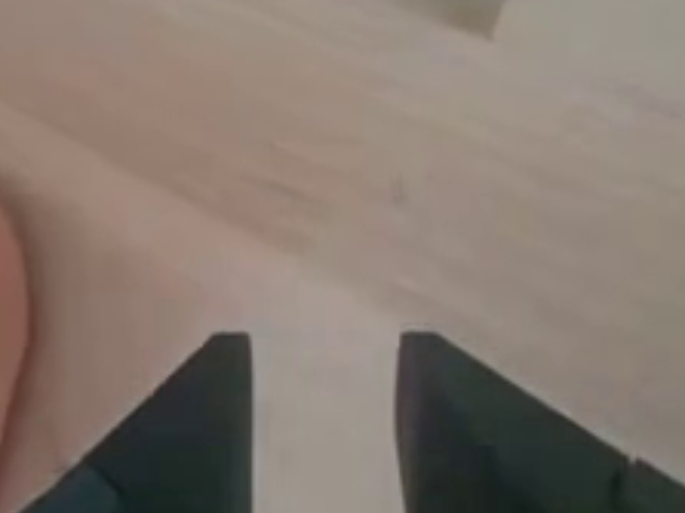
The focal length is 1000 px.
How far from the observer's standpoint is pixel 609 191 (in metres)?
0.15

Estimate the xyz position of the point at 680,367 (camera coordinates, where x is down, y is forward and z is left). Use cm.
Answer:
(1.6, 15.1, -4.9)

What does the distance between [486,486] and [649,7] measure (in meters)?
0.09

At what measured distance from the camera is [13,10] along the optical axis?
19.0 cm

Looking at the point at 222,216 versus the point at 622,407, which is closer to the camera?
the point at 622,407

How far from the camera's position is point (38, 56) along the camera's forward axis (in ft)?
0.62

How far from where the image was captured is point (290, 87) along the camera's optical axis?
169mm

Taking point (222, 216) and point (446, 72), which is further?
point (222, 216)

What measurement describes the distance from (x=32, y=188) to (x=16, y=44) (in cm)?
2.9

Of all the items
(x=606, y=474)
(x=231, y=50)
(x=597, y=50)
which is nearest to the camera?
(x=606, y=474)

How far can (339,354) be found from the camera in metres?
0.17

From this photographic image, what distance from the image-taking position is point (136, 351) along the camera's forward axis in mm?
191

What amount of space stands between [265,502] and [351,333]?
0.04 m

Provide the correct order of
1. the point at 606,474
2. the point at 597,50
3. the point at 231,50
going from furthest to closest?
the point at 231,50 > the point at 597,50 > the point at 606,474

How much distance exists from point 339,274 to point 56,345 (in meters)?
0.07

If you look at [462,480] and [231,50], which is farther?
[231,50]

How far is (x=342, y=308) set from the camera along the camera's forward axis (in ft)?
0.56

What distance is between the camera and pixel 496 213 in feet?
0.52

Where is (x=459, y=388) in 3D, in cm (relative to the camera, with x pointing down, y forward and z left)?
(1.2, 9.3, -1.0)

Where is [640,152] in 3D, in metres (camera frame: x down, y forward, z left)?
(-0.015, 0.148, -0.042)

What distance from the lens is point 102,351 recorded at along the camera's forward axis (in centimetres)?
19.5

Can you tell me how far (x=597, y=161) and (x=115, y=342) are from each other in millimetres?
97
